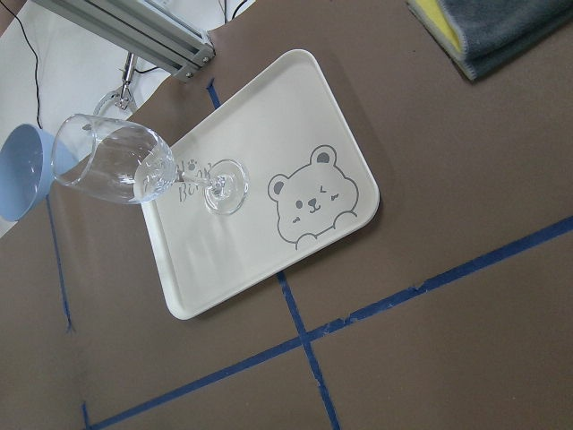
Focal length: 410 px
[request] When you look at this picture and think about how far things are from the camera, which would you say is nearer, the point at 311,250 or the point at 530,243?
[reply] The point at 530,243, I think.
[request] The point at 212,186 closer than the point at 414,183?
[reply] no
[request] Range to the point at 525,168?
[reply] I'd say 33.9 centimetres.
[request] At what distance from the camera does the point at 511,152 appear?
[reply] Estimated at 34.7 centimetres.
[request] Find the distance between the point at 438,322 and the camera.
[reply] Its depth is about 36.2 centimetres.
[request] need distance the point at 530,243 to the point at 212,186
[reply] Looks like 33.3 centimetres.
